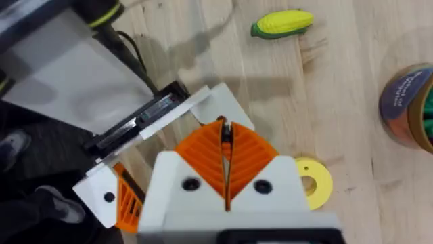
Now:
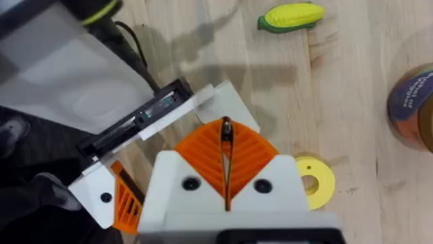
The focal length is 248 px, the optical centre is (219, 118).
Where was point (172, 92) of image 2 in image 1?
[171, 93]
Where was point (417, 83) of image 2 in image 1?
[405, 83]
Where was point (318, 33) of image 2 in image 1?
[310, 38]
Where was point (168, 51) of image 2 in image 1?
[166, 59]
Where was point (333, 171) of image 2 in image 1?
[330, 172]
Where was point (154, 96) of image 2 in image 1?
[153, 98]
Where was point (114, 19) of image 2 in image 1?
[115, 28]
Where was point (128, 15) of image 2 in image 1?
[129, 26]
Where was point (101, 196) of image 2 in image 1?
[105, 195]
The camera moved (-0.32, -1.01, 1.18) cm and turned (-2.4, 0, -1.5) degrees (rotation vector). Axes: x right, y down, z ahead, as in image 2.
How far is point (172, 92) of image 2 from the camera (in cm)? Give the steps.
Match in image 1: (171, 93)
Lens distortion: small
Without the rotation = (171, 93) rotated by (2.4, 0, 1.5) degrees = (172, 81)
Parallax in y = 81 - 92 = -11 px
Pixels from centre = 81 - 118 = -37 px
Depth = (focal length × move down - pixels from centre × move ahead) / parallax = (248 × (-1.01) - (-37) × 1.18) / (-11) = (-250.48 - (-43.66)) / (-11) = -206.82 / (-11) = 18.8 cm
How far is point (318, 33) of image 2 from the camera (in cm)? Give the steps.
Match in image 1: (310, 38)
Lens distortion: small
Without the rotation = (310, 38) rotated by (2.4, 0, 1.5) degrees = (314, 29)
Parallax in x = 314 - 318 = -4 px, too small to triangulate
Estimated depth ≈ 36.9 cm
